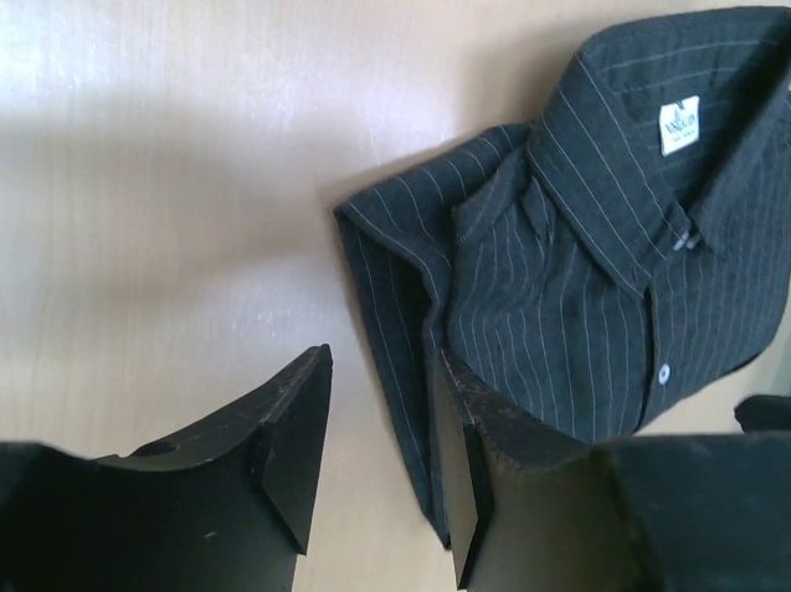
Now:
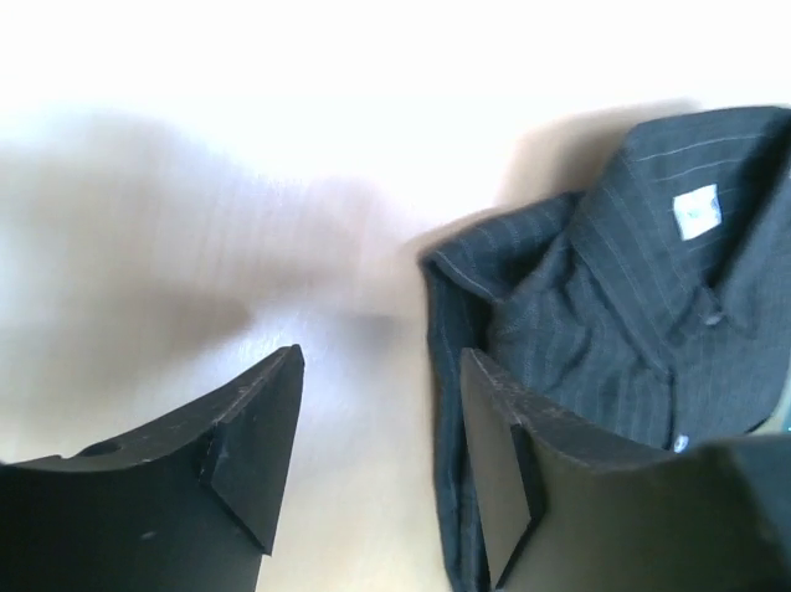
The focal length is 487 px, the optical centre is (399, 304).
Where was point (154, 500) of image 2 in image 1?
on the gripper
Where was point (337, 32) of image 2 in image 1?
out of view
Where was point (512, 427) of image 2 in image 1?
on the gripper
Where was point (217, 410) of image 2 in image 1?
on the gripper
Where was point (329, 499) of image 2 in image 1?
hidden
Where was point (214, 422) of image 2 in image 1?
on the gripper
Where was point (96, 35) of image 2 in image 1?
out of view
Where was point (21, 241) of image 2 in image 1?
out of view
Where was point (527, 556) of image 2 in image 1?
on the gripper
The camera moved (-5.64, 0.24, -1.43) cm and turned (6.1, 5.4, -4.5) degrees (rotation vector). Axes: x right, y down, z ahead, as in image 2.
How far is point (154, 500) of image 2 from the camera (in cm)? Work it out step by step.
Match in image 1: it moves with the camera, so can't triangulate
Estimated depth: about 7.1 cm
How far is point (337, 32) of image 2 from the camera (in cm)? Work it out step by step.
Match in image 1: out of view, so can't triangulate
Estimated depth: about 16.2 cm
